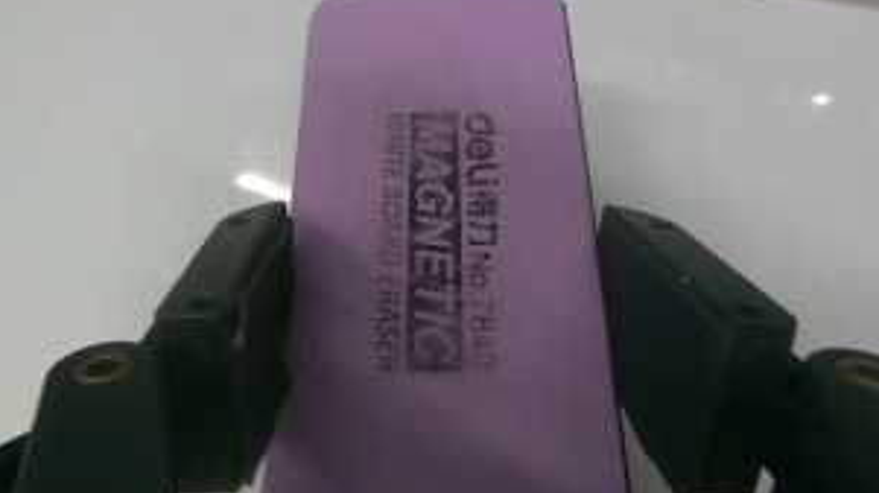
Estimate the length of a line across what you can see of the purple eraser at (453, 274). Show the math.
True size ~ 4.1 cm
Edge pixels: (296, 274), (597, 274)
Apparent size = 597 - 296 = 301 px
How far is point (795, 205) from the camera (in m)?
0.14
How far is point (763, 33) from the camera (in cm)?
16.8
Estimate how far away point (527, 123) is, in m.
0.10
